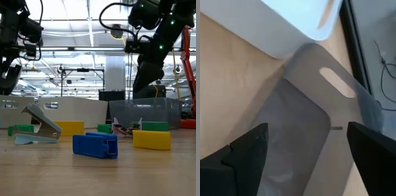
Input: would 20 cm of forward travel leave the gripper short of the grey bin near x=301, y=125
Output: no
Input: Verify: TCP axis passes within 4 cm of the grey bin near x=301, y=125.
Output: no
